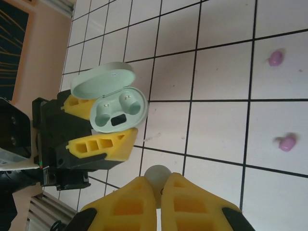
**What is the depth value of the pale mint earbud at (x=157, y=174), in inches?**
about 3.5 in

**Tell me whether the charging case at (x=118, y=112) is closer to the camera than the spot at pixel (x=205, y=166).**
yes

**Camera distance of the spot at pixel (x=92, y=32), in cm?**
about 59.1 cm

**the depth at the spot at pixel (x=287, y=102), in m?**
about 0.265 m

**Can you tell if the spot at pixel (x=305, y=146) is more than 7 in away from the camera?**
yes

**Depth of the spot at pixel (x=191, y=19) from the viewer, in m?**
about 0.380 m

